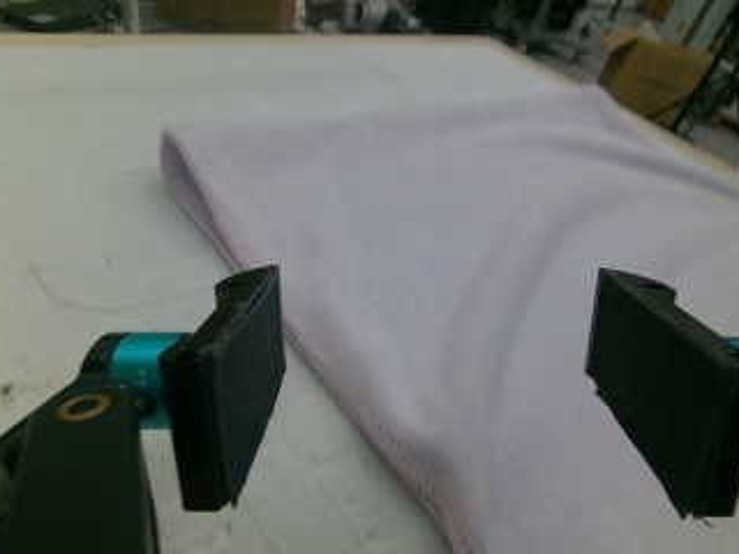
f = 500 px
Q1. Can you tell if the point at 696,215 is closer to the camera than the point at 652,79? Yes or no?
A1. yes

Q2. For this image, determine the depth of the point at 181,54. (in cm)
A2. around 34.3 cm

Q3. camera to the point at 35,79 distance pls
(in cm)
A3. around 27.6 cm

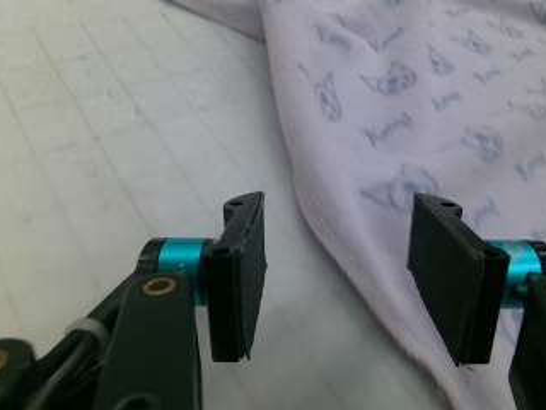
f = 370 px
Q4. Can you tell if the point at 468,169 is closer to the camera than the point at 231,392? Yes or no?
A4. no

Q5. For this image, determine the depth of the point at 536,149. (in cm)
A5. around 19.1 cm

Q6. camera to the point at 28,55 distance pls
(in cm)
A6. around 16.1 cm

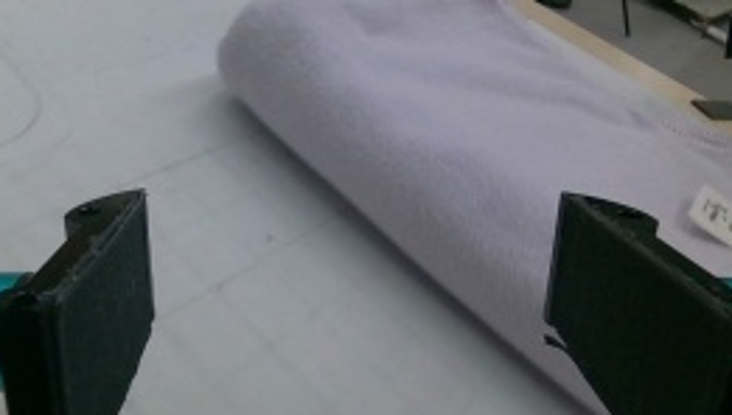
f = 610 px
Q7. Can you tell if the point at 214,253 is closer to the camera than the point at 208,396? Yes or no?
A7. no

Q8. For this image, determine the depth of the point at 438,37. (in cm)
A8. around 27.1 cm

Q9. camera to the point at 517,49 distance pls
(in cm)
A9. around 29.8 cm

